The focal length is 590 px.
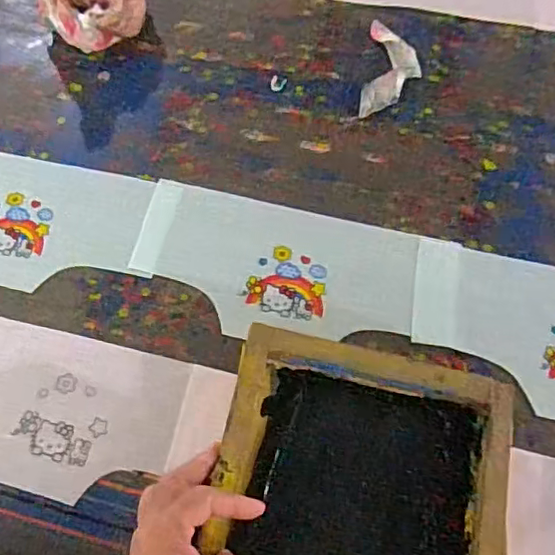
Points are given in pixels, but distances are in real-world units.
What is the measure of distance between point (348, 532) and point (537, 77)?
60.1cm

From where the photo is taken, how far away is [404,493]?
50.3 cm

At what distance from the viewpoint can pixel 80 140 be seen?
0.674 m

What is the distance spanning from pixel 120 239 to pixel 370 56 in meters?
0.396

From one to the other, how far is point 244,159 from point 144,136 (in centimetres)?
11.9

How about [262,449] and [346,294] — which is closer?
[262,449]

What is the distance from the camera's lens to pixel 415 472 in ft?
1.670

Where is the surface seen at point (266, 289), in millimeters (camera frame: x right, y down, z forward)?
(-16, 14, 604)

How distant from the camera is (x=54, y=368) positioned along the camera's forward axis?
1.718ft

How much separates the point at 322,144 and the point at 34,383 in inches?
16.30

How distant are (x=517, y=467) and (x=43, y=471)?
398mm

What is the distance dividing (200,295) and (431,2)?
537mm

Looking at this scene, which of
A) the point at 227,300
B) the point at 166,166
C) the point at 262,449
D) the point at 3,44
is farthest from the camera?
the point at 3,44

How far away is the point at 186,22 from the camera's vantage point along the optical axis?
2.619 ft

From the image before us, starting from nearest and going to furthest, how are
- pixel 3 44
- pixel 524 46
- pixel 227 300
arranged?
pixel 227 300 → pixel 3 44 → pixel 524 46

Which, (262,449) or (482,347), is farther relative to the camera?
(482,347)

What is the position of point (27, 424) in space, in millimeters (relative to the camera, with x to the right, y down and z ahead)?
(-226, 132, 494)

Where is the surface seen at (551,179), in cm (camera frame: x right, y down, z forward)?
(28.6, -10.1, 72.5)

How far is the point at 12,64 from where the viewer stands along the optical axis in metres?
0.723

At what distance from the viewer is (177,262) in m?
0.603

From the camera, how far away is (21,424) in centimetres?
49.3

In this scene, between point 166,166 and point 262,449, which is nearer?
point 262,449

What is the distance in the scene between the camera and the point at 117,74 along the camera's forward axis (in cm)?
73.1
